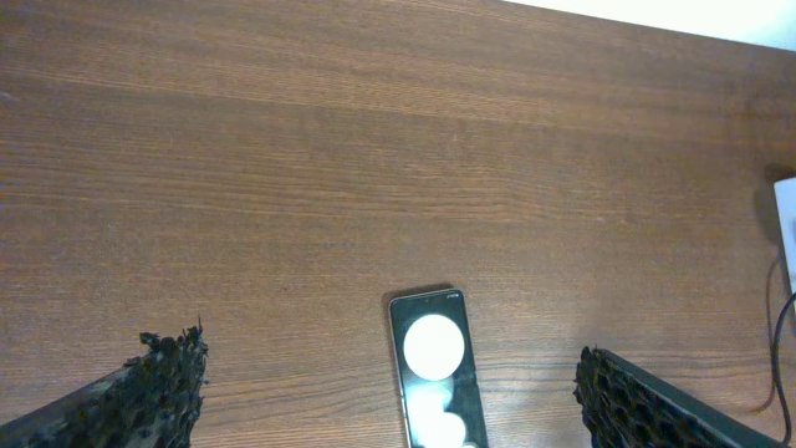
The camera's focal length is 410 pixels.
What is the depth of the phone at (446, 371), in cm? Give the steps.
True size ≈ 7.0 cm
Opposite edges: (399, 379), (474, 367)
Apparent size = √((474 - 399)² + (379 - 367)²) = 76 px
Distance = focal length × true size / apparent size = 410 × 7.0 / 76 = 37.8 cm
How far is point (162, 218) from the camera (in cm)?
33.2
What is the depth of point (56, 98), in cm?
32.8
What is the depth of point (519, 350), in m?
0.39
